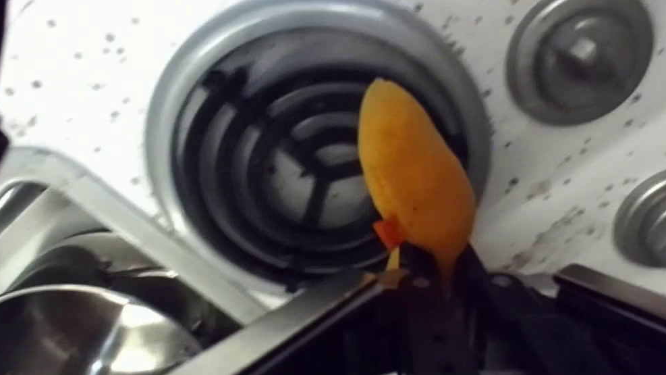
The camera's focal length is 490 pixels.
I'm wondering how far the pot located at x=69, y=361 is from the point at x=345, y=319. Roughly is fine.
10 inches
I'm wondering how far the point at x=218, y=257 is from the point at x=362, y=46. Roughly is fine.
4 inches
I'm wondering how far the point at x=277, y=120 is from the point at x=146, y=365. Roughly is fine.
8 inches
